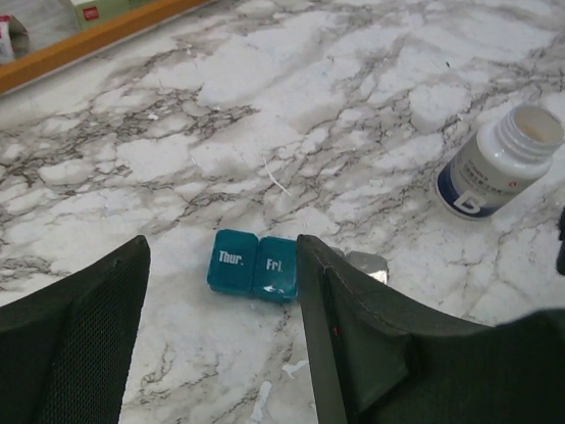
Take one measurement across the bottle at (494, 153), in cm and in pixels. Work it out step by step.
Actual size ≈ 4.9 cm
Edges: (477, 131), (522, 190)
Size in the image = √((522 - 477)² + (190 - 131)²) = 74 px
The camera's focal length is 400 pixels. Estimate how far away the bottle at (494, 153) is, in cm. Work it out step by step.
Distance = focal length × actual size / size in the image = 400 × 4.9 / 74 = 26.5 cm
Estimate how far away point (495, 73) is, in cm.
40.1
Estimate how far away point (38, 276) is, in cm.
26.2
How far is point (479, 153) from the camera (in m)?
0.268
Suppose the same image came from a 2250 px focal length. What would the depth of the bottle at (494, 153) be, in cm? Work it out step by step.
Distance = focal length × actual size / size in the image = 2250 × 4.9 / 74 = 149.0 cm
